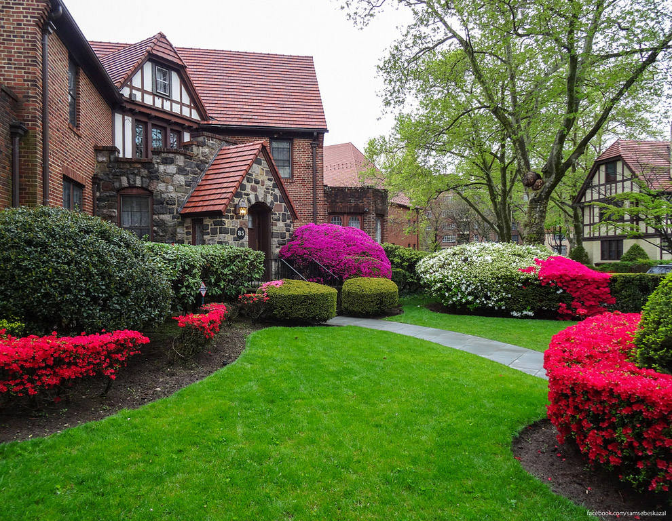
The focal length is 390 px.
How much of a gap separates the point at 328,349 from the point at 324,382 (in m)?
1.76

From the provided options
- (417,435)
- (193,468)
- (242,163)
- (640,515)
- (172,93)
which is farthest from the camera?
(172,93)

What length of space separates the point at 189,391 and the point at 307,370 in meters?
1.66

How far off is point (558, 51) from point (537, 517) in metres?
14.4

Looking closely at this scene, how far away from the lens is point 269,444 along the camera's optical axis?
3.71 m

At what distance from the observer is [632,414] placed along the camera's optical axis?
2732mm

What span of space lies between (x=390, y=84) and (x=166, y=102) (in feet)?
27.3

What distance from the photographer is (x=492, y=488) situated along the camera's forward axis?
10.2ft

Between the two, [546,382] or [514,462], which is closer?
[514,462]

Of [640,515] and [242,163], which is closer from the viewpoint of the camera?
[640,515]

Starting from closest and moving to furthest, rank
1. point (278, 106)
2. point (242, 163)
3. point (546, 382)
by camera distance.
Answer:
point (546, 382), point (242, 163), point (278, 106)

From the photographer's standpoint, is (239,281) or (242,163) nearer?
(239,281)

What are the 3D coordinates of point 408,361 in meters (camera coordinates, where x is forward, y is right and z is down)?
(6.34, 1.16, 1.63)

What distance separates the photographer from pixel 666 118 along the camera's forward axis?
48.2 feet

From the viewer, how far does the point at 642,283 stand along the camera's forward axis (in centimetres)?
1066

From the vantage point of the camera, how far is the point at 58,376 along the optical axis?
408 centimetres

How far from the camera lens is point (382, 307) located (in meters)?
11.5

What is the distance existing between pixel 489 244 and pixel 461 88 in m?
6.79

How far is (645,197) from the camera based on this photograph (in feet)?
42.6

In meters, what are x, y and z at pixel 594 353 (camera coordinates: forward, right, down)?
(3.78, 2.49, 0.90)

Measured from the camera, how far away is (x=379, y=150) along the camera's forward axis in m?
18.6

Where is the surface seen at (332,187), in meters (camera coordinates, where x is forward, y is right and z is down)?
(18.97, -0.15, -3.52)

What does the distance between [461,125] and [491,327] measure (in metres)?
9.74
